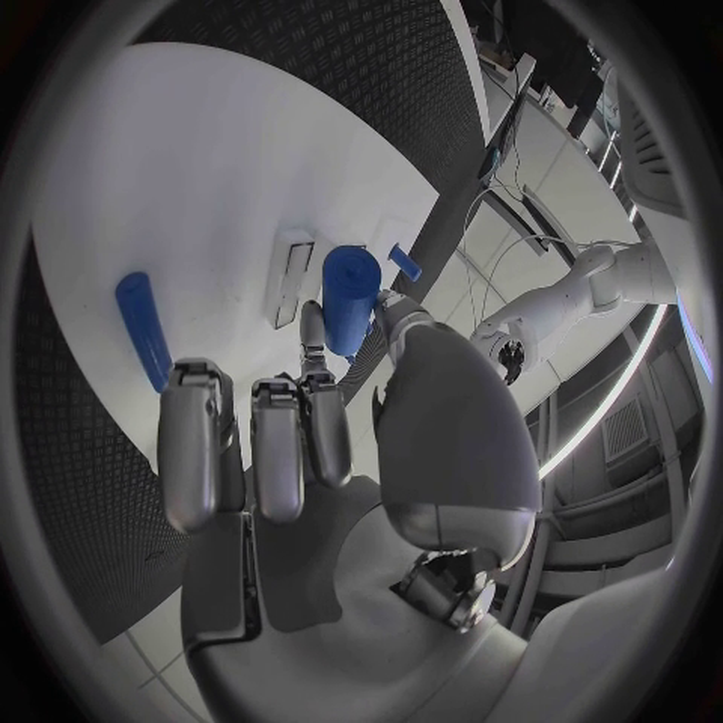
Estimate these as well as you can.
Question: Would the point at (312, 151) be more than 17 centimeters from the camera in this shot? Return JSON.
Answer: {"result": false}

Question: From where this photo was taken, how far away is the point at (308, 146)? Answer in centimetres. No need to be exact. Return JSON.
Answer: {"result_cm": 8}

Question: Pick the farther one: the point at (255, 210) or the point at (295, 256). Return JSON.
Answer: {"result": "point at (295, 256)"}

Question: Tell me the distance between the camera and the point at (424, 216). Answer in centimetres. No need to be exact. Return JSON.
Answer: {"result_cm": 27}

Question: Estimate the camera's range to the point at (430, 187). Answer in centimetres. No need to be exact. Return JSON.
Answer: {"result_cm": 22}

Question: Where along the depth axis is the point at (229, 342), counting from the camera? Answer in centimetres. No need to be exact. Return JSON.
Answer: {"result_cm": 12}

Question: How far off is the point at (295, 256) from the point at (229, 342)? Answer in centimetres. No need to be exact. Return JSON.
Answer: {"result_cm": 6}

